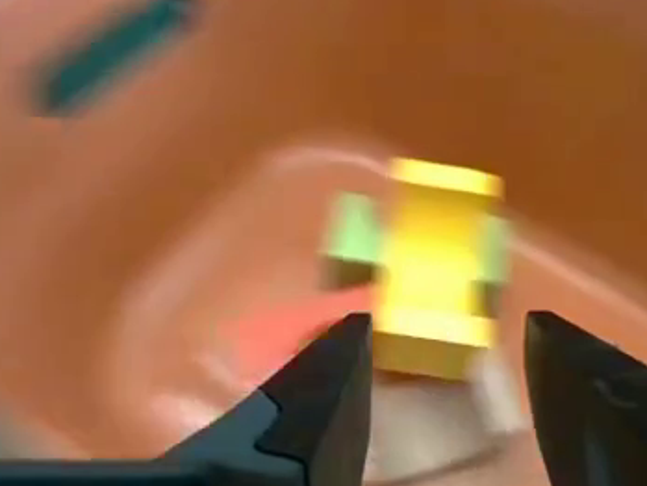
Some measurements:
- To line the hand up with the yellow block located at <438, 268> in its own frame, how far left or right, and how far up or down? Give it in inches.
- right: 0.2 in, then down: 0.8 in
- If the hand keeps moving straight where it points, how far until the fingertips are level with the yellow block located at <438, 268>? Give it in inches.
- 2.9 in
